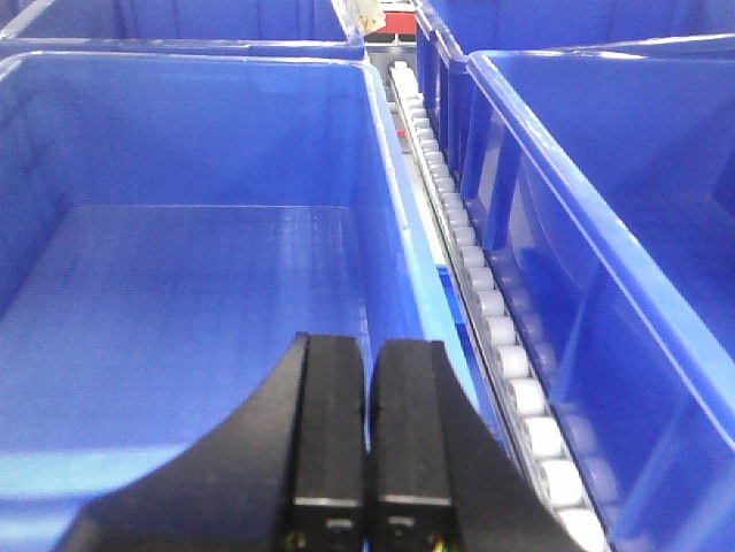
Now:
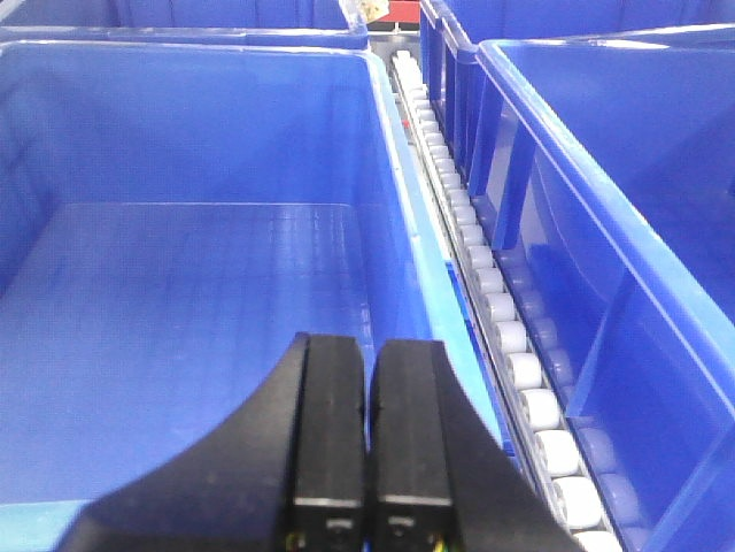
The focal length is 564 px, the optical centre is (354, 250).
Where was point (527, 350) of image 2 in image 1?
[515, 342]
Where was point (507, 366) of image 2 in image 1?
[496, 358]
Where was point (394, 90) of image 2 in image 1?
[390, 99]
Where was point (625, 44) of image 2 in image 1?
[609, 54]
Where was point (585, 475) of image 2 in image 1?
[567, 458]
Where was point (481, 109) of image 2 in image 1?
[473, 117]
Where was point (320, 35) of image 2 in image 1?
[320, 46]
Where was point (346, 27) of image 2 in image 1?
[344, 38]
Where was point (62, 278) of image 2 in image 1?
[75, 276]
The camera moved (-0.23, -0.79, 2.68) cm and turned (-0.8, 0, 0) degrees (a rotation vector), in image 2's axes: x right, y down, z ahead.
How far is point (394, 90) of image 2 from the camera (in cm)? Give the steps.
Same point in image 1: (390, 99)
Lens distortion: small
Corrected for the turn = (390, 99) rotated by (0.8, 0, 0) degrees = (390, 91)
Disparity in x = 390 - 394 = -4 px, too small to triangulate
Depth by eye ≈ 94.1 cm
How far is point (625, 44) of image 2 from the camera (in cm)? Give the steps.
Same point in image 1: (609, 54)
Lens distortion: small
Corrected for the turn = (609, 54) rotated by (0.8, 0, 0) degrees = (610, 45)
Disparity in x = 610 - 625 = -15 px
Pixels from centre = 610 - 354 = 256 px
Depth = (focal length · move right - pixels from centre · move ahead) / disparity = (564 · (-0.23) - 256 · 2.68) / (-15) = (-129.72 - 686.08) / (-15) = -815.8 / (-15) = 54.4 cm
